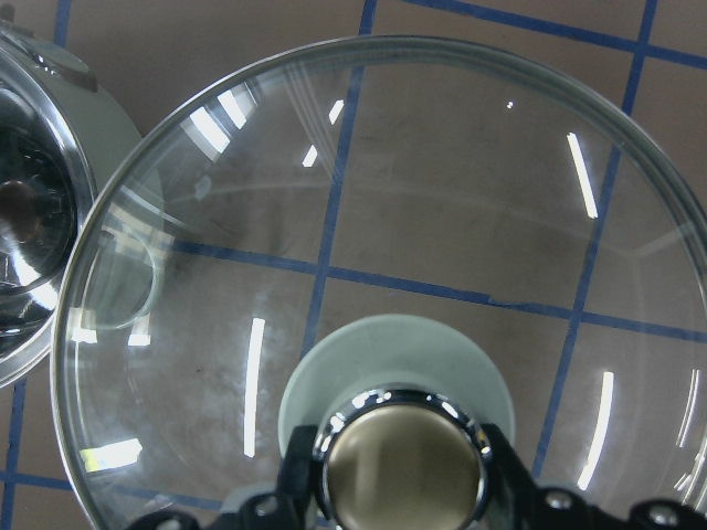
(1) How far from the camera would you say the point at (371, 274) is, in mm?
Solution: I'd estimate 448 mm.
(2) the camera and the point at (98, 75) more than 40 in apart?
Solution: No
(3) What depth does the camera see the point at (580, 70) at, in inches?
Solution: Around 17.2 in.
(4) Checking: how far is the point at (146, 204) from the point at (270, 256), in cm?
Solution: 23.4 cm or so.
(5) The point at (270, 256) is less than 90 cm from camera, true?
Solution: Yes
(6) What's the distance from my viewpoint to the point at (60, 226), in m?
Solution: It's 0.384 m away.
